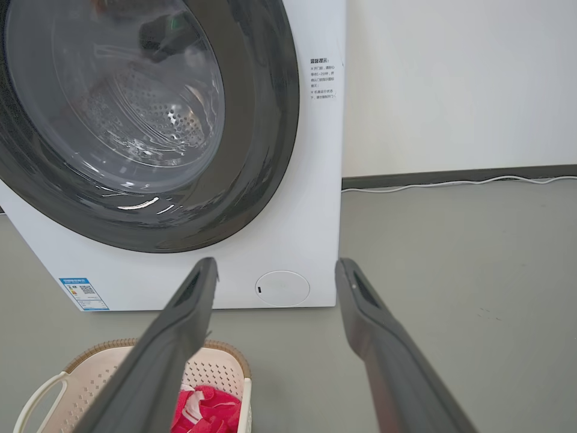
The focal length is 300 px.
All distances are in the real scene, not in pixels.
est. distance the point at (308, 27) to the point at (366, 262): 0.474 m
nearer to lens (the point at (94, 199) / the point at (366, 262)): the point at (94, 199)
the point at (51, 160) to the point at (108, 184) dist: 0.088 m
true distance the point at (94, 199) to the point at (136, 175): 0.079 m
the point at (136, 175)/the point at (308, 27) closer to camera: the point at (308, 27)
distance from camera to the point at (108, 184): 0.443 m
